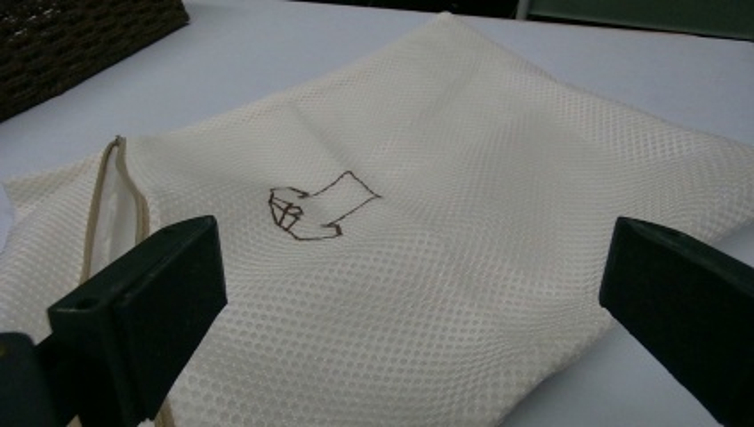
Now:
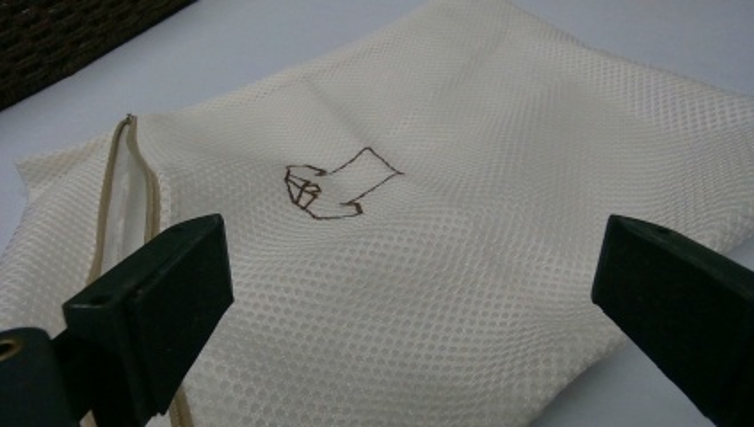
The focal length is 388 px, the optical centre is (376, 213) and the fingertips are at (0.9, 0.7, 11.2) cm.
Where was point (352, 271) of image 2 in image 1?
[331, 289]
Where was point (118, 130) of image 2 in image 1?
[106, 152]
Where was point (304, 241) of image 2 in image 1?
[286, 261]
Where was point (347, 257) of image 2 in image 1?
[326, 276]
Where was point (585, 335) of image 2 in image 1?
[543, 349]
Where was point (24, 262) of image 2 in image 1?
[11, 281]
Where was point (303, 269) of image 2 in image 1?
[284, 288]
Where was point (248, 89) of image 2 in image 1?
[234, 113]
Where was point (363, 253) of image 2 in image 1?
[341, 273]
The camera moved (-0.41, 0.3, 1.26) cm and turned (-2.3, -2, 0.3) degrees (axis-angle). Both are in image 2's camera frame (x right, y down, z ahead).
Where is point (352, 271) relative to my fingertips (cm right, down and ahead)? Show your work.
In image 1: (331, 289)
Lens distortion: small
With the camera's turn undone = (331, 289) rotated by (2.3, 2, -0.3) degrees = (345, 273)
Parallax in x = 345 - 352 = -7 px, too small to triangulate
Depth ≈ 16.0 cm
Right of the camera = (x - centre x) · depth / focal length = (352 - 376) · 16.0 / 388 = -1.0 cm
Down from the camera = (y - centre y) · depth / focal length = (271 - 213) · 16.0 / 388 = 2.4 cm
Offset = (right, down, depth) - fingertips = (-1.0, 2.4, 16.0) - (0.9, 0.7, 11.2) = (-1.9, 1.7, 4.8) cm
If I closed now, would that point be between the fingertips? no
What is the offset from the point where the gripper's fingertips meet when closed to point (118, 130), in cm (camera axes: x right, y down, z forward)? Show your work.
In image 1: (106, 152)
Lens distortion: small
With the camera's turn undone = (106, 152) rotated by (2.3, 2, -0.3) degrees = (124, 139)
Parallax in y = 139 - 130 = 9 px, too small to triangulate
Depth ≈ 24.6 cm
Right of the camera = (x - centre x) · depth / focal length = (118 - 376) · 24.6 / 388 = -16.4 cm
Down from the camera = (y - centre y) · depth / focal length = (130 - 213) · 24.6 / 388 = -5.3 cm
Offset = (right, down, depth) - fingertips = (-16.4, -5.3, 24.6) - (0.9, 0.7, 11.2) = (-17.3, -6.0, 13.4) cm
If I closed now, would that point be between the fingertips? no
